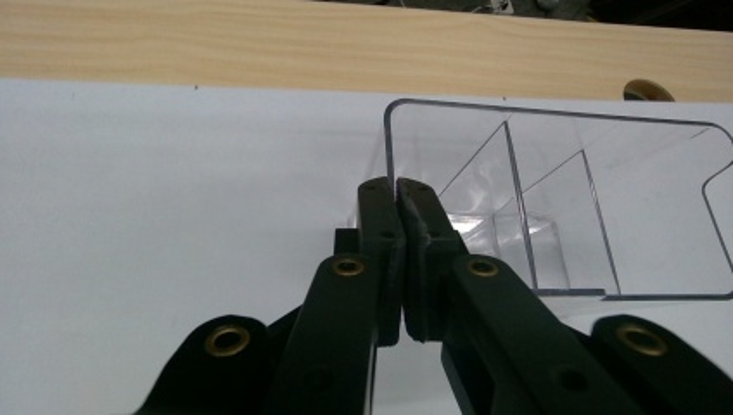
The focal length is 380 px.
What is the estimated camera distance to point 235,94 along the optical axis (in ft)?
0.73

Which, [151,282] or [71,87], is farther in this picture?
[71,87]

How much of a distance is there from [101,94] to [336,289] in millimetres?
217

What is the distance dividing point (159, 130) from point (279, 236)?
9.2 cm

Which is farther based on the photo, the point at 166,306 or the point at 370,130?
the point at 370,130

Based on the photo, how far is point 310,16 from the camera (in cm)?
27.9

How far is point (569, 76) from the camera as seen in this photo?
300 mm

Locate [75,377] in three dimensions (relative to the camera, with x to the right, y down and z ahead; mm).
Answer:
(-125, 74, 161)

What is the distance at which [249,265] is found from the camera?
19.0 cm

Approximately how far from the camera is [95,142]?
0.20 metres

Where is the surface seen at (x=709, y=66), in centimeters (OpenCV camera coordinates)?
(30.3, -12.3, 32.7)

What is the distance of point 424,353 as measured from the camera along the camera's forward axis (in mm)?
188

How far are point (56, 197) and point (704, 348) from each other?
363 millimetres

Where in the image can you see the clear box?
(560, 173)

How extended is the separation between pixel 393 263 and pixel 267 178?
0.459 feet

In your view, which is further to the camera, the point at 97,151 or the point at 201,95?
the point at 201,95

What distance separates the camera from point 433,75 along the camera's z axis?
0.916ft

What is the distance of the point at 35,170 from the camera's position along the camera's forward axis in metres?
0.19
